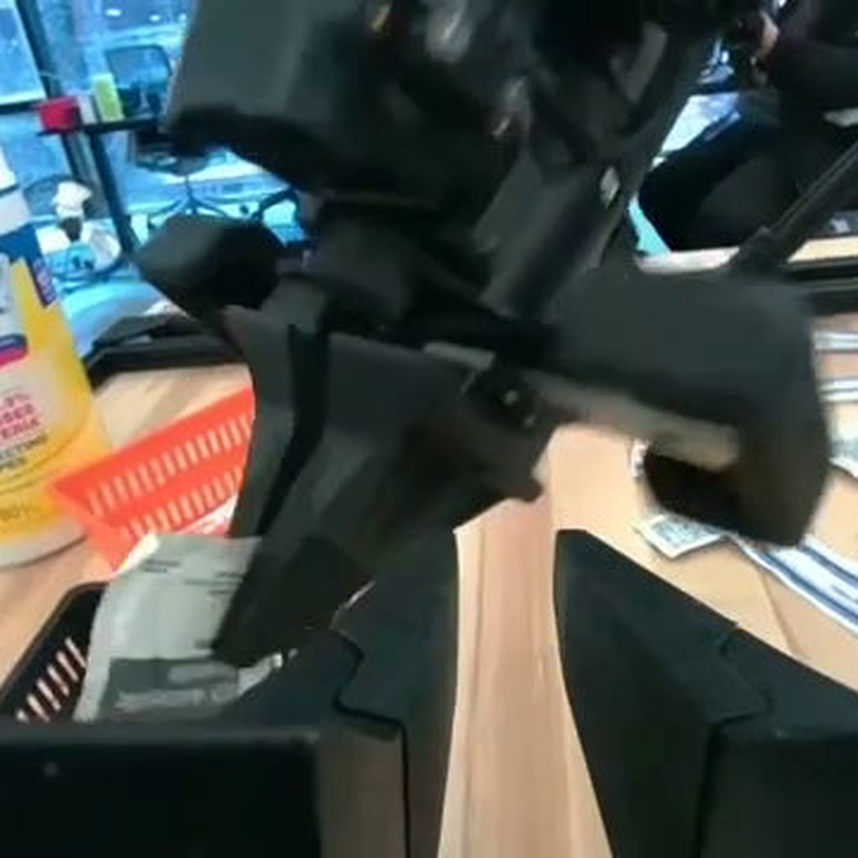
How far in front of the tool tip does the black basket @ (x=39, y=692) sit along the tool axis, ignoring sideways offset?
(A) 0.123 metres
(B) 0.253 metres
A
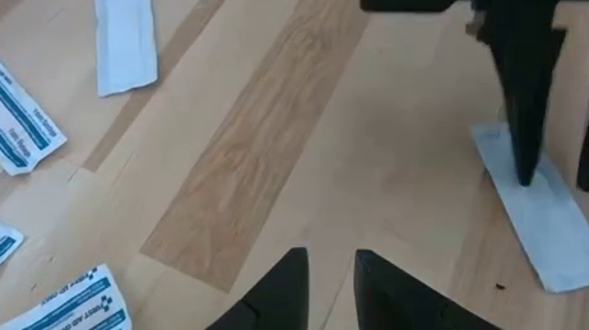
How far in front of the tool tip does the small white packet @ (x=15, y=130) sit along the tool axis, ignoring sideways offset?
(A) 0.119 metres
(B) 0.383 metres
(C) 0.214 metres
A
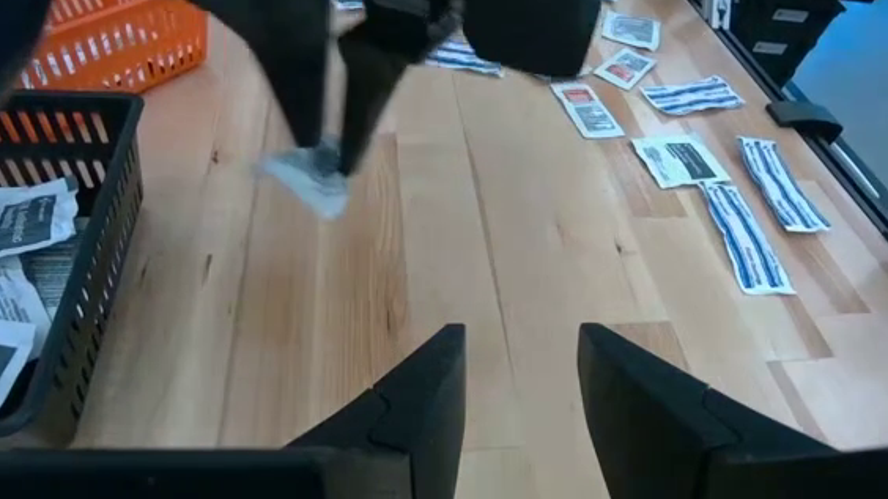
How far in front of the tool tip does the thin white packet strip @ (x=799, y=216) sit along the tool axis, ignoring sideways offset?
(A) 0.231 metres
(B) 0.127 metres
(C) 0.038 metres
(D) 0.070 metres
A
